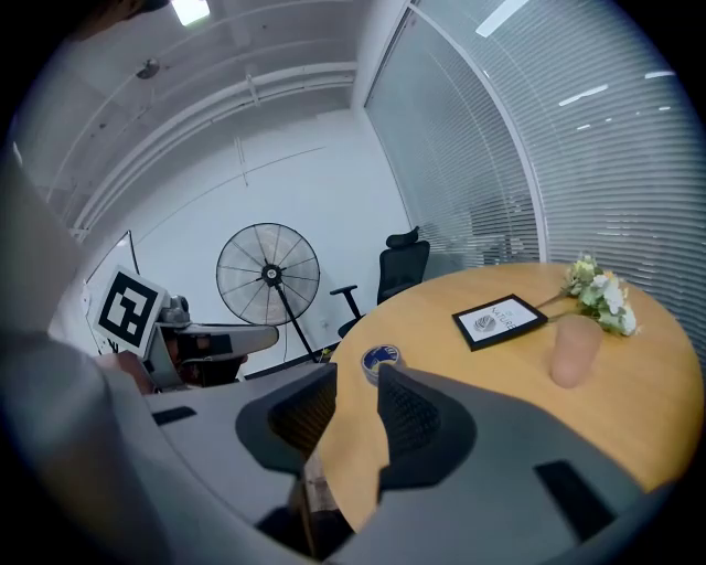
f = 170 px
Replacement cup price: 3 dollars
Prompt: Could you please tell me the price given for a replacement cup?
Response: The replacement cup is priced at 3 dollars.

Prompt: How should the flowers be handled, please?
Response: Gently, by the stems.

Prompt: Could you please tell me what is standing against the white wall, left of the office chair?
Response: A large black fan.

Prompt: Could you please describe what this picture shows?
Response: A fisheye view from a gripper shows its dark-tipped jaws over a wooden table with a framed print, flowers, a pinkish cup and a small round item, in a room with a fan and an office chair.

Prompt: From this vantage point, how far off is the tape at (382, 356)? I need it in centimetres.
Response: 37 cm

